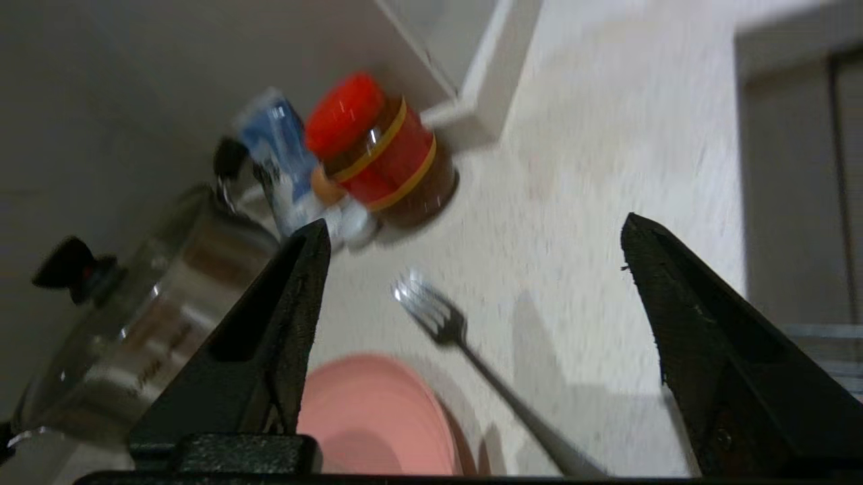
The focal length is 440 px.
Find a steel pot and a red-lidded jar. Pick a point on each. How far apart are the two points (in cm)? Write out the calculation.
Steel pot: at (163, 298), depth ≈ 35.7 cm
Red-lidded jar: at (381, 157), depth ≈ 34.0 cm
Offset across the image ≈ 21.3 cm
Depth offset = 35.7 - 34.0 = 1.7 cm
Distance = sqrt(offset across the image^2 + depth offset^2) = sqrt(21.3^2 + 1.7^2) = 21.4 cm
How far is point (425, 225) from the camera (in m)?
0.39
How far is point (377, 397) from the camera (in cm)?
28.2
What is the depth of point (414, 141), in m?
0.35
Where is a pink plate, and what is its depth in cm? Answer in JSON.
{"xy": [373, 418], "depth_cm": 28.1}
